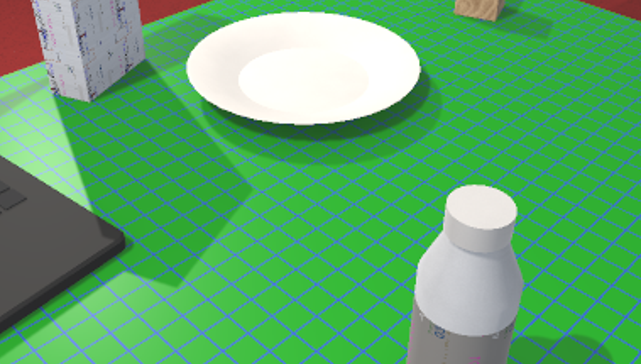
depth of the bottle located at (464,317)
In centimetres, please.
=> about 33.4 cm
depth of the spot at (425,92)
In centimetres, please.
=> about 66.5 cm
depth of the spot at (374,131)
In centimetres, please.
=> about 61.4 cm
depth of the spot at (394,180)
In centimetres, please.
=> about 56.2 cm
depth of the spot at (389,65)
In centimetres, please.
=> about 67.8 cm
depth of the spot at (332,114)
In centimetres, please.
=> about 61.5 cm
Depth to the spot at (523,259), please. In centimetres, please.
=> about 49.6 cm
From the camera, how far is the spot at (514,193), in centimetres?
=> about 55.1 cm
